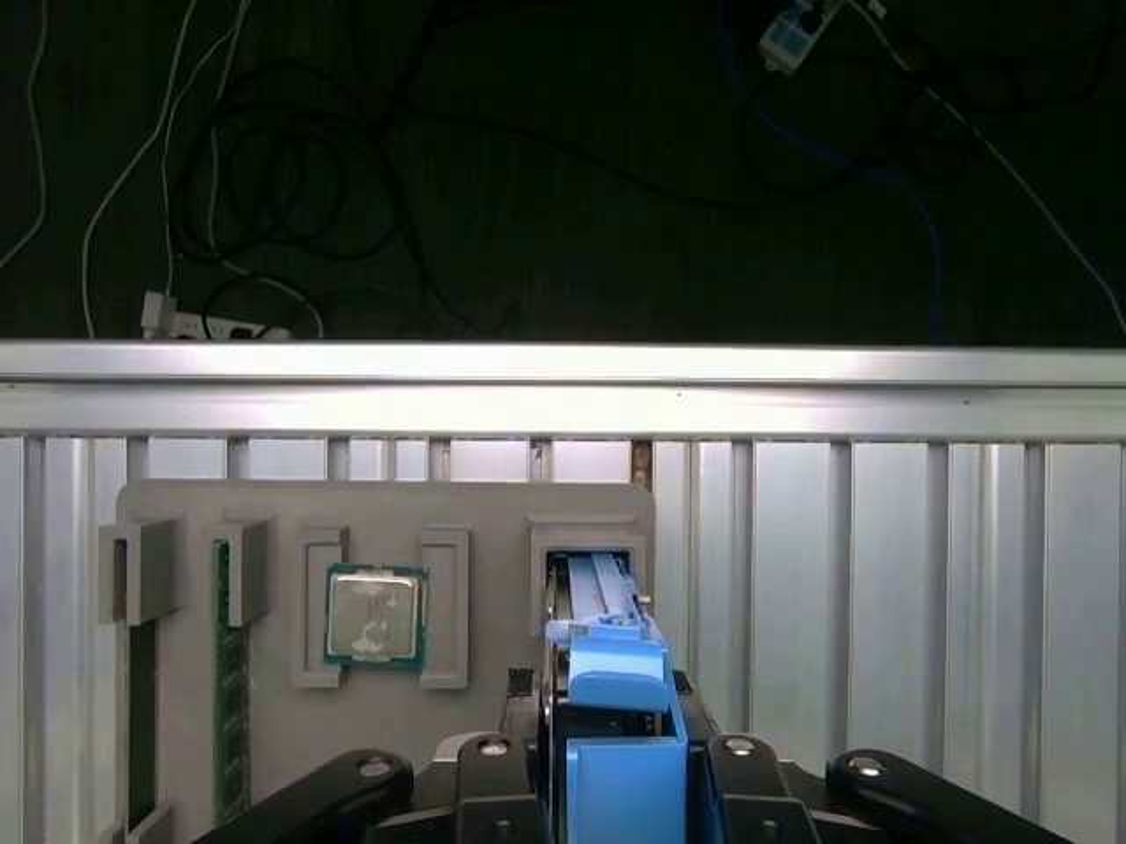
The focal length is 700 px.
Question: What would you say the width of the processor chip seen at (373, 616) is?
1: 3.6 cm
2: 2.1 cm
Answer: 1

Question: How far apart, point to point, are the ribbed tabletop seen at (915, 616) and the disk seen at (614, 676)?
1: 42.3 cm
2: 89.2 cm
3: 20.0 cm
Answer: 3

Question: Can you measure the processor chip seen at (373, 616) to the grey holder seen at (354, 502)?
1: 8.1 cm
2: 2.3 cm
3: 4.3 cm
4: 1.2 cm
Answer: 3

